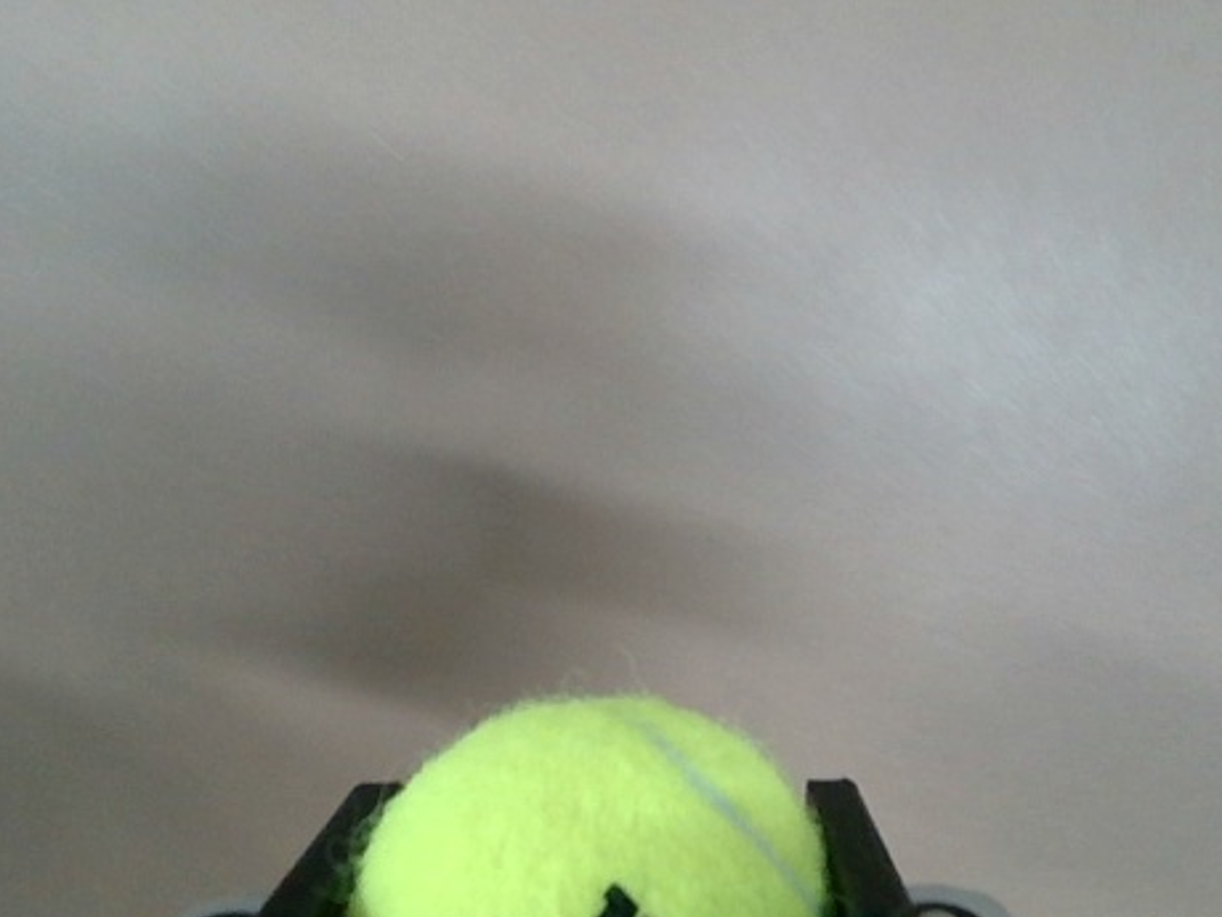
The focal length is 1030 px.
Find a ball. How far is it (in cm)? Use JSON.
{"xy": [588, 902], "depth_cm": 10.8}
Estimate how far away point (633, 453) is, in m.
0.28
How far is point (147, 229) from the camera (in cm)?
27.2
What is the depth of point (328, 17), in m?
0.26
